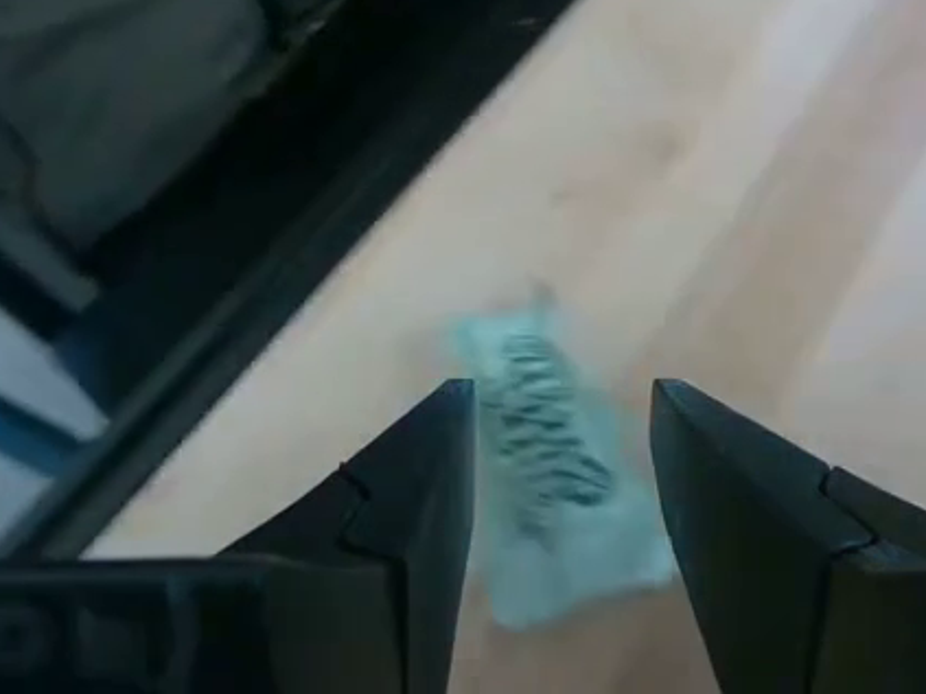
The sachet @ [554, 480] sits 2 cm from the gripper's fingertips.
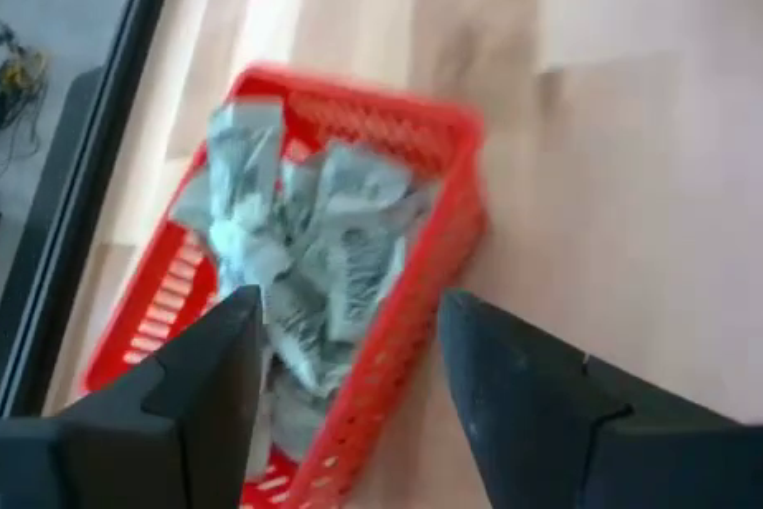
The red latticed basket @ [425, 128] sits 8 cm from the gripper's fingertips.
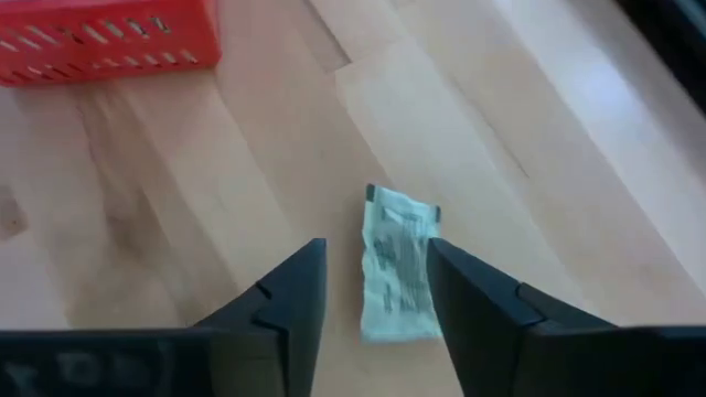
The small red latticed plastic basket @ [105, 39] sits 11 cm from the gripper's fingertips.
